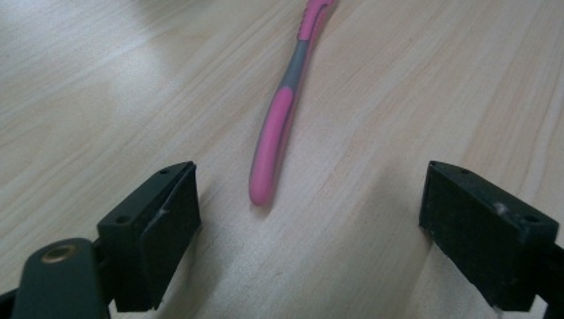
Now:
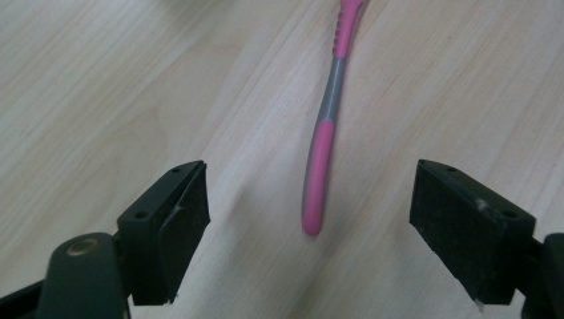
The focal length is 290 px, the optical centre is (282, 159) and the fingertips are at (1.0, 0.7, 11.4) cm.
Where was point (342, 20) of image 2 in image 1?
[307, 13]
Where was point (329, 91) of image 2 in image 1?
[291, 64]
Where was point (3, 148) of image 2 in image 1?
out of view
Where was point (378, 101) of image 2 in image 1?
[343, 85]
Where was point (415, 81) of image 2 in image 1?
[380, 71]
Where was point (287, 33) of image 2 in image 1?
[256, 29]
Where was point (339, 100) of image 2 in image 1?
[301, 74]
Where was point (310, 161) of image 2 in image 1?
[265, 125]
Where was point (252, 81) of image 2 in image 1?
[214, 64]
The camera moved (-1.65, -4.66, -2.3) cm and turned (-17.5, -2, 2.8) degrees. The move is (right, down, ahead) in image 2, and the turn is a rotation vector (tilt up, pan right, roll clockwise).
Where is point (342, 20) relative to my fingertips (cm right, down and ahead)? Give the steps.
Match in image 1: (307, 13)
Lens distortion: small
With the camera's turn undone = (307, 13) rotated by (17.5, 2, -2.8) degrees = (313, -126)
Disparity in y = -126 - 20 = -146 px
Pixels from centre = -126 - 159 = -285 px
Depth = (focal length * move down - pixels from centre * move ahead) / disparity = (290 * (-4.66) - (-285) * (-2.3)) / (-146) = (-1351.4 - 655.5) / (-146) = -2006.9 / (-146) = 13.7 cm
Right of the camera = (x - centre x) * depth / focal length = (342 - 282) * 13.7 / 290 = 2.8 cm
Down from the camera = (y - centre y) * depth / focal length = (20 - 159) * 13.7 / 290 = -6.6 cm
Offset = (right, down, depth) - fingertips = (2.8, -6.6, 13.7) - (1.0, 0.7, 11.4) = (1.8, -7.3, 2.3) cm
Between the fingers? no
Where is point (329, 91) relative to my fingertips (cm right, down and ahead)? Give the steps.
Match in image 1: (291, 64)
Lens distortion: small
With the camera's turn undone = (291, 64) rotated by (17.5, 2, -2.8) degrees = (296, -50)
Disparity in y = -50 - 91 = -141 px
Pixels from centre = -50 - 159 = -209 px
Depth = (focal length * move down - pixels from centre * move ahead) / disparity = (290 * (-4.66) - (-209) * (-2.3)) / (-141) = (-1351.4 - 480.7) / (-141) = -1832.1 / (-141) = 13.0 cm
Right of the camera = (x - centre x) * depth / focal length = (329 - 282) * 13.0 / 290 = 2.1 cm
Down from the camera = (y - centre y) * depth / focal length = (91 - 159) * 13.0 / 290 = -3.0 cm
Offset = (right, down, depth) - fingertips = (2.1, -3.0, 13.0) - (1.0, 0.7, 11.4) = (1.1, -3.7, 1.6) cm
Between the fingers? no
